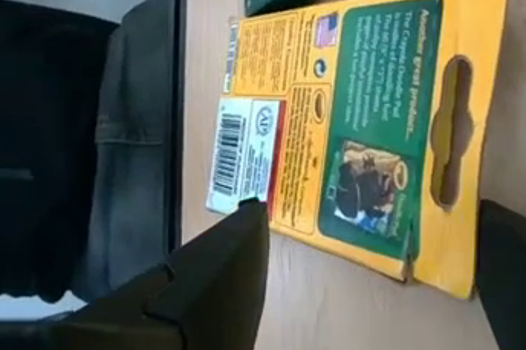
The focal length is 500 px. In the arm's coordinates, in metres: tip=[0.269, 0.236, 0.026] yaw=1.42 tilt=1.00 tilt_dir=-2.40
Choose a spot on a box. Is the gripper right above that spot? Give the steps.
Box: at (355, 104)
Going straight down, the gripper lands at: (399, 220)
Offset right in the image ≈ -0.013 m
Offset up in the image ≈ 0.029 m
Image right, in the arm's axes = (cos(yaw), sin(yaw)) = (cos(1.42), sin(1.42)) = (0.150, 0.989)
Image up, in the arm's axes = (-sin(yaw), cos(yaw)) = (-0.989, 0.150)
Move = offset right * image right + offset up * image up = -0.013 * (0.150, 0.989) + 0.029 * (-0.989, 0.150) = (-0.031, -0.009) m
New position = tip + move = (0.269, 0.236) + (-0.031, -0.009) = (0.238, 0.227) m
Distance to move = sqrt((-0.031)^2 + (-0.009)^2) = 0.032 m
Lined up (within 0.02 m)? 0.032 >= 0.02, so no
